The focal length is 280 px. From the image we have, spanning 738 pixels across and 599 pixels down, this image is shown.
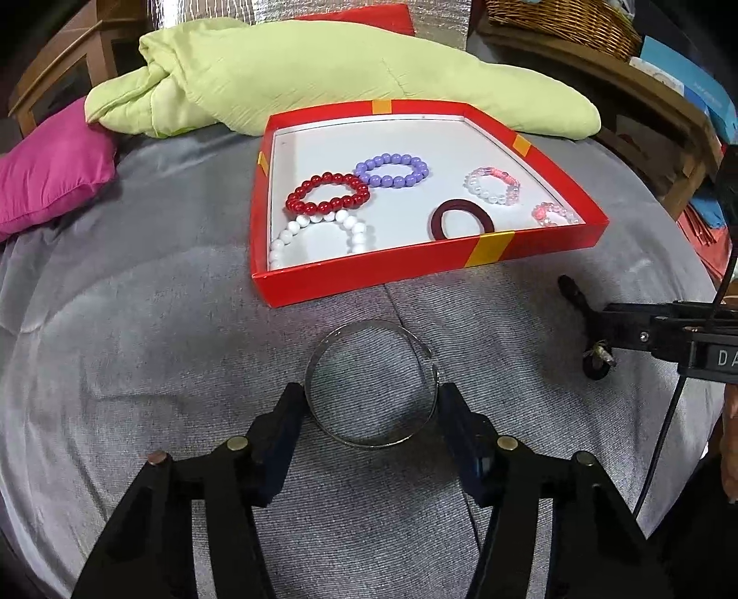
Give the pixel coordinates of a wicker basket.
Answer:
[567, 18]

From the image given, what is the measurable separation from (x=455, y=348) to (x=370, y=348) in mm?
44

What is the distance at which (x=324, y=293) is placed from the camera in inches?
6.15

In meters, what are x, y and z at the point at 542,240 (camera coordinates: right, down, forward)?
(0.118, -0.051, 0.161)

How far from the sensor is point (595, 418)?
113 millimetres

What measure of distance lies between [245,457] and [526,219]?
9.21 inches

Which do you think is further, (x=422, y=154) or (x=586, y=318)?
(x=422, y=154)

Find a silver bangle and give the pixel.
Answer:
[371,382]

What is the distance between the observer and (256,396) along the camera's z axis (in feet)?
0.417

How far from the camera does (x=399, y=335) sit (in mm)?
145

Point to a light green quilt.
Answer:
[322,69]

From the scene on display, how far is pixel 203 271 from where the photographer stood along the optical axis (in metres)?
0.171

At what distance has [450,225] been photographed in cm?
18.4

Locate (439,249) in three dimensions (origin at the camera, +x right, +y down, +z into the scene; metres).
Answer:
(0.039, -0.036, 0.147)

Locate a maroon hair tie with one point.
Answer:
(461, 219)

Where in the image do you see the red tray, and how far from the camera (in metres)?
(415, 272), 0.160 metres

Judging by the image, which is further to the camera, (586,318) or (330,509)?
(586,318)

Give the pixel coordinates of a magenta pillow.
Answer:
(50, 161)

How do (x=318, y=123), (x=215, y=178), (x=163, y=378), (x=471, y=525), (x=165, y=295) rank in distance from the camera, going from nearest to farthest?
(x=471, y=525)
(x=163, y=378)
(x=165, y=295)
(x=215, y=178)
(x=318, y=123)

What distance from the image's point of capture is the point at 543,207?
7.70 inches

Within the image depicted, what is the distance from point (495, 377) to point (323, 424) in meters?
0.087

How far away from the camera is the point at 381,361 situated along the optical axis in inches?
5.41

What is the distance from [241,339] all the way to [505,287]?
0.158 metres
